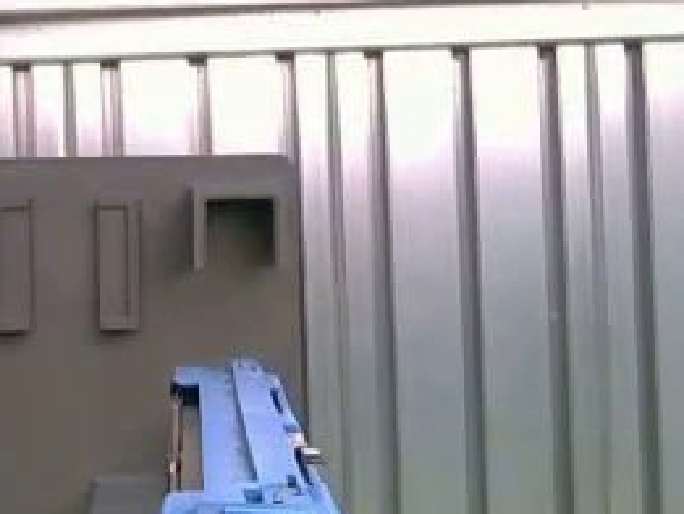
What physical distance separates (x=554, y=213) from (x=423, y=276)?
0.217 ft

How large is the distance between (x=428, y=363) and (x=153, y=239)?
0.137 meters

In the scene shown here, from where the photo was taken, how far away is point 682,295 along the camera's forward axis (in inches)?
19.73

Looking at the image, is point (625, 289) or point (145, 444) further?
point (625, 289)

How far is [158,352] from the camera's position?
1.491 ft

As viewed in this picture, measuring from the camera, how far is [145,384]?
1.491ft

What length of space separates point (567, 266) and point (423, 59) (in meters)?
0.114

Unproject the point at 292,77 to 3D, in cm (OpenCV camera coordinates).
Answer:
(-2.3, -8.1, 46.7)

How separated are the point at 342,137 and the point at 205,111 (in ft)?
0.206

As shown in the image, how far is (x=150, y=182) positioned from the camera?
0.450 m

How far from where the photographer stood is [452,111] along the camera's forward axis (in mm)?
479

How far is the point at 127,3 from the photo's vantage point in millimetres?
449

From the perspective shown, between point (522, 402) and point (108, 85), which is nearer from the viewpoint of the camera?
point (108, 85)

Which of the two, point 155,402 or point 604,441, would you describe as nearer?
point 155,402

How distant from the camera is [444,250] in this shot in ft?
1.584

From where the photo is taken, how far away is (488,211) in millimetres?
485

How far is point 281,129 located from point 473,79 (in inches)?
3.54

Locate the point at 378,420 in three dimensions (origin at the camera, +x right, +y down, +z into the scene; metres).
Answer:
(0.015, 0.073, 0.484)

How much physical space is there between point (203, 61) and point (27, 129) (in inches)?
3.34

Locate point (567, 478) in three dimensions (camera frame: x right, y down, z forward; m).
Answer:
(0.100, 0.099, 0.499)

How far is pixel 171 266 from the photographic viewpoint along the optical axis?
453 mm
